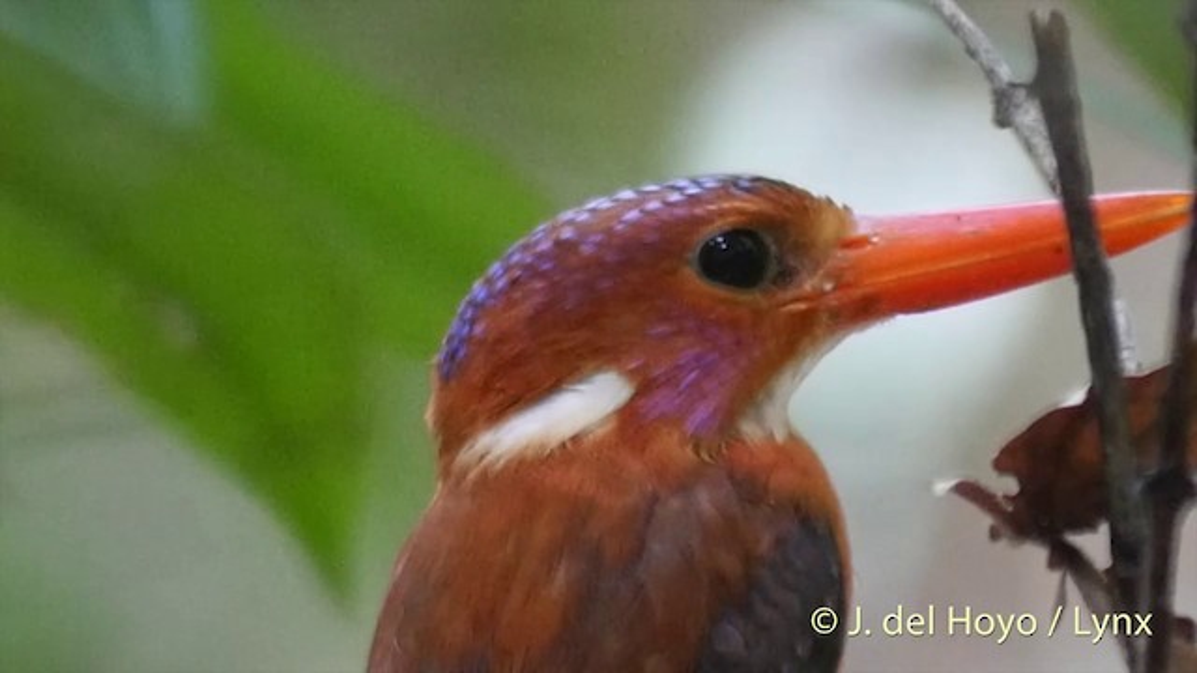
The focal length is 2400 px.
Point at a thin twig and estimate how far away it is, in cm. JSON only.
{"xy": [1048, 541], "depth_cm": 22.3}
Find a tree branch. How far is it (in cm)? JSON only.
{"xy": [1093, 303], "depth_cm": 19.5}
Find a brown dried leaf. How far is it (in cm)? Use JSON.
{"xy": [1074, 460], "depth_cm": 22.1}
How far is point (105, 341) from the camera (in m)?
0.310
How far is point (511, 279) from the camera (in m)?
0.253
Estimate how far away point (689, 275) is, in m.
0.247
